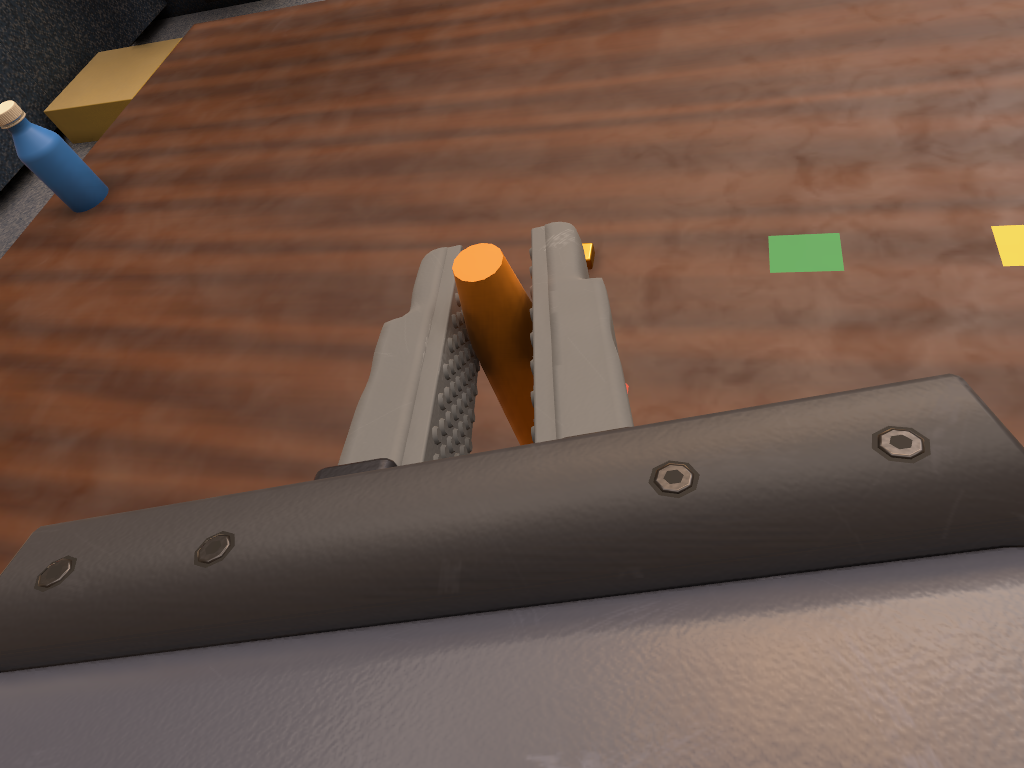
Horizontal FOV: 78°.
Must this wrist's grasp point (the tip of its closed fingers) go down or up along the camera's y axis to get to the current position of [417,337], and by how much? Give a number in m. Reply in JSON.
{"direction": "down", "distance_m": 0.019}

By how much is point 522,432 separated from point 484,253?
54 millimetres

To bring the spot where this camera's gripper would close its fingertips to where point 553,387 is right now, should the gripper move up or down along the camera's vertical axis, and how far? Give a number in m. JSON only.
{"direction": "down", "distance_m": 0.028}

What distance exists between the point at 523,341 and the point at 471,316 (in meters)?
0.012

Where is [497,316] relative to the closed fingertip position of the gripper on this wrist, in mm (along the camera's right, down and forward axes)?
(-1, 14, -31)

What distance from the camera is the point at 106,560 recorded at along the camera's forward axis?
0.239ft

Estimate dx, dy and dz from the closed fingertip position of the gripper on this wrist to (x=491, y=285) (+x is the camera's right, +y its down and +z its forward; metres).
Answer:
(-0.002, 0.009, -0.036)

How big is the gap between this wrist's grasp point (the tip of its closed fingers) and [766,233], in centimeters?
34.1

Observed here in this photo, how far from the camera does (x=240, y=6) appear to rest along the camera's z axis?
2.004m

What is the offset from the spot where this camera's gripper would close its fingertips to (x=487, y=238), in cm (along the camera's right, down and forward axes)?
(-1.8, -8.8, 34.6)

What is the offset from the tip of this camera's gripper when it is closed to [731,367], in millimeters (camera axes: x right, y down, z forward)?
(135, 17, 229)

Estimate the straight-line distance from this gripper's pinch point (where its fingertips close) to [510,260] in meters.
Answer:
0.333

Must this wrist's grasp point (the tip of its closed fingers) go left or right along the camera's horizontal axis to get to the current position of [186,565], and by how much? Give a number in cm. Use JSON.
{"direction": "left", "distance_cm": 3.4}

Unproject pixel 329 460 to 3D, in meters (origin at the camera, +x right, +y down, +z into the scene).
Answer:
(-0.121, 0.051, 0.415)

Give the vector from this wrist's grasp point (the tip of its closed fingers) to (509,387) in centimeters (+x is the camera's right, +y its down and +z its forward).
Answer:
(0.1, 2.8, -1.4)

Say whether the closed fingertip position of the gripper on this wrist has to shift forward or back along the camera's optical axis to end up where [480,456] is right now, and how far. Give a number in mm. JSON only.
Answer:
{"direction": "back", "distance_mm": 83}

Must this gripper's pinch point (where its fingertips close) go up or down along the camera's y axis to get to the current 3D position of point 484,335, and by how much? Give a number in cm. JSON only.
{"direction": "down", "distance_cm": 1.8}

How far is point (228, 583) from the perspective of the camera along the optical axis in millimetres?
65

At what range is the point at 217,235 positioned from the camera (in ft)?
1.941
